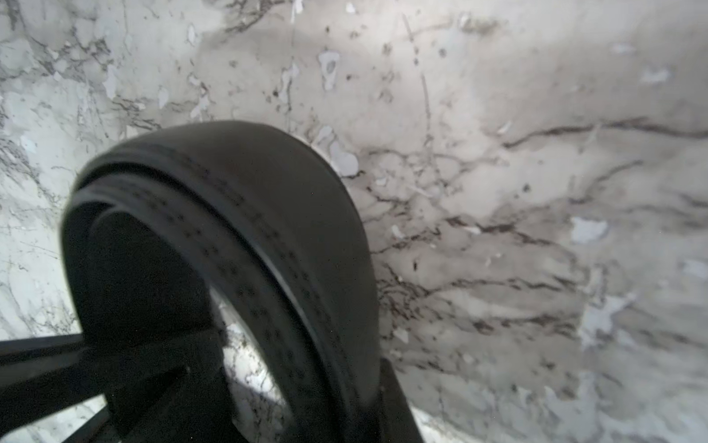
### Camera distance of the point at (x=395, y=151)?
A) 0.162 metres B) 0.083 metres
B

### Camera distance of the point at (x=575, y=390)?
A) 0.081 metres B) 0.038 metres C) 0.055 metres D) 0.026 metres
A

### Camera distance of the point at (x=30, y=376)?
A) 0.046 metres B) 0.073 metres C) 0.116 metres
B

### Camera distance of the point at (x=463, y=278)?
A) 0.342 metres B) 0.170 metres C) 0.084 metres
C

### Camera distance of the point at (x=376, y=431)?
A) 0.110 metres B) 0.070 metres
B

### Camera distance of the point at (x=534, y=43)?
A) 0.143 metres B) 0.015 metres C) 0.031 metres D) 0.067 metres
D

